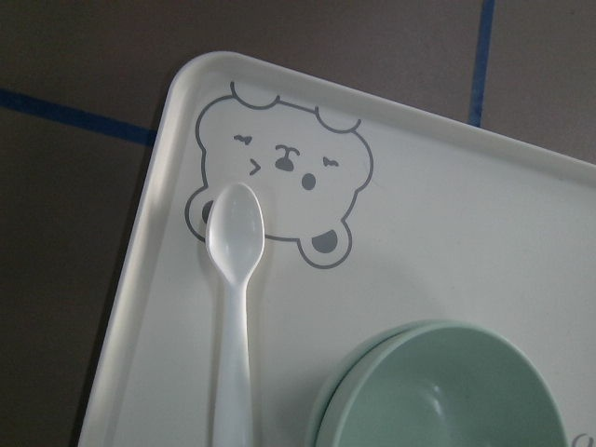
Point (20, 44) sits 24.4 centimeters from the camera.
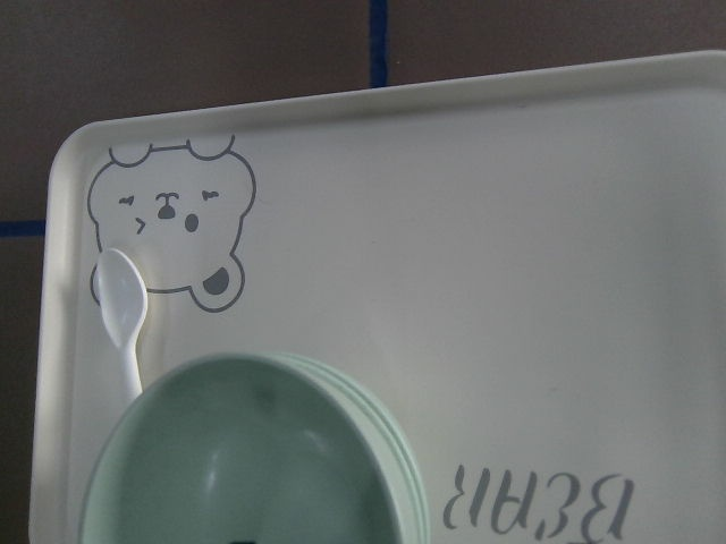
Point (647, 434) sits 22.6 centimeters from the camera.
